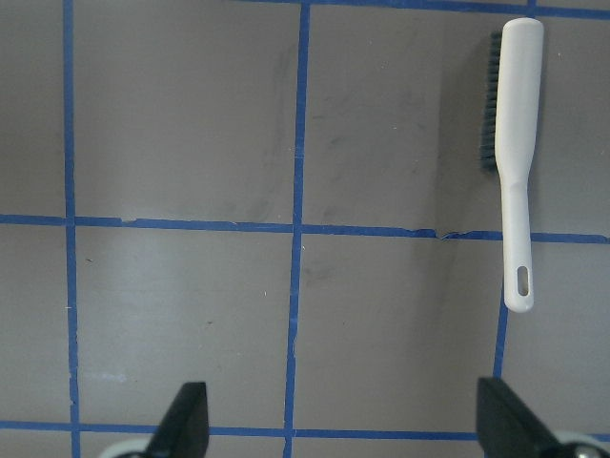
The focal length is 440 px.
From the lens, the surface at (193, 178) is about 19 in away.
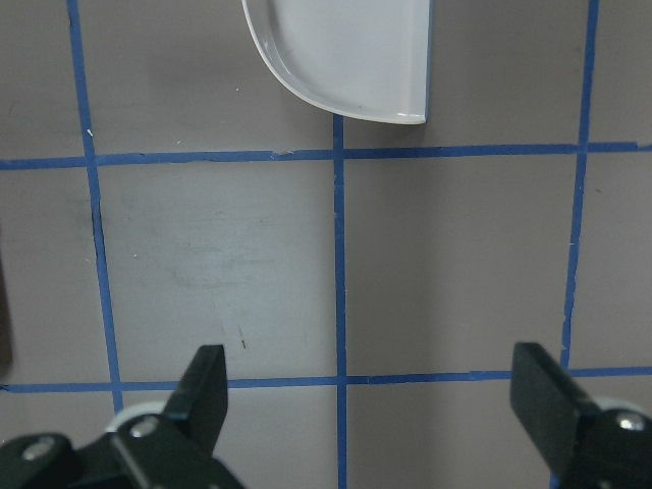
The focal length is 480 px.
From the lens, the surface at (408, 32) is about 17 in away.
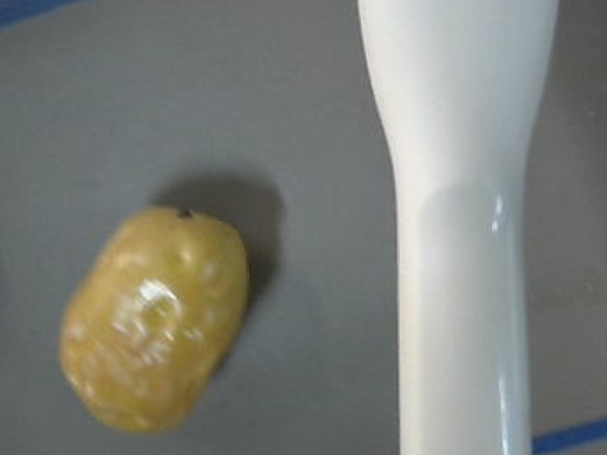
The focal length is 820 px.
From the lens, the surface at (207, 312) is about 12 in away.
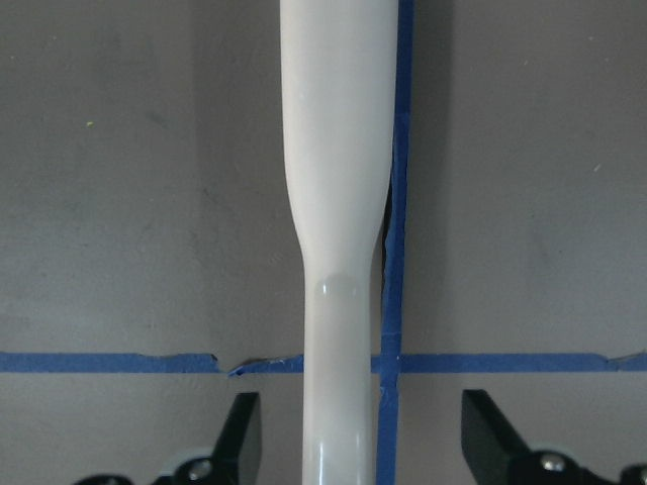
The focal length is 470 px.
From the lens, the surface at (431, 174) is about 8 in away.
